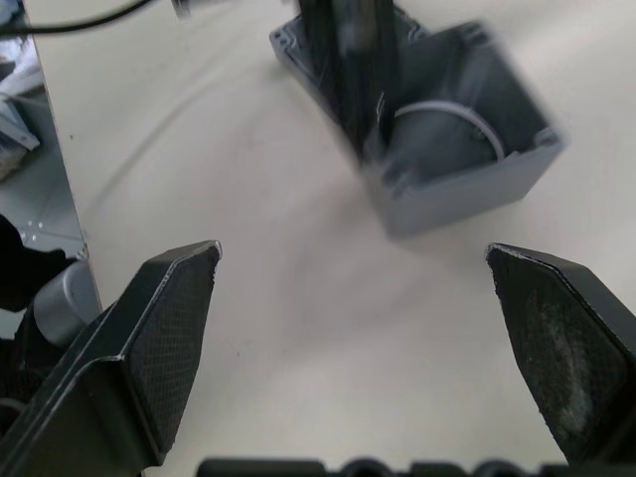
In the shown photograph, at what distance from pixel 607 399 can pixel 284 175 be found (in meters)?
0.174

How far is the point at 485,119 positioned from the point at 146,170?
190 mm

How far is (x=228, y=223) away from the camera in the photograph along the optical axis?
0.680 feet

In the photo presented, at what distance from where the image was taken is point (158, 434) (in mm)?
67

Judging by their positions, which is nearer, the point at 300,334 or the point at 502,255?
the point at 502,255

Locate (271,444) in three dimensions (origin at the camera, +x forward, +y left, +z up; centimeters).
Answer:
(16.4, 2.0, -8.8)

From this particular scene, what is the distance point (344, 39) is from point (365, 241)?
0.303ft

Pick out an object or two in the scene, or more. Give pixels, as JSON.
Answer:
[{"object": "box", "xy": [467, 170]}]

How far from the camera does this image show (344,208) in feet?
0.643

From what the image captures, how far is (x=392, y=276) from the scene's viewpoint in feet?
0.581

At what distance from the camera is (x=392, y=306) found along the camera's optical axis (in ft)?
0.562

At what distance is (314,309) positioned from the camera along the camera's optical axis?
7.11 inches

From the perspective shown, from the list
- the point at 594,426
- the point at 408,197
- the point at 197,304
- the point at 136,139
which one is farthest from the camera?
the point at 136,139

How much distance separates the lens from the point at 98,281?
0.696 ft

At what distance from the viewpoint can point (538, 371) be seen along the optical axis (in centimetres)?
7.9

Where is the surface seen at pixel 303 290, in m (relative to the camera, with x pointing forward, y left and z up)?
(0.185, 0.007, -0.026)

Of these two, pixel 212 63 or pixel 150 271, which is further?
pixel 212 63

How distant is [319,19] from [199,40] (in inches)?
7.16
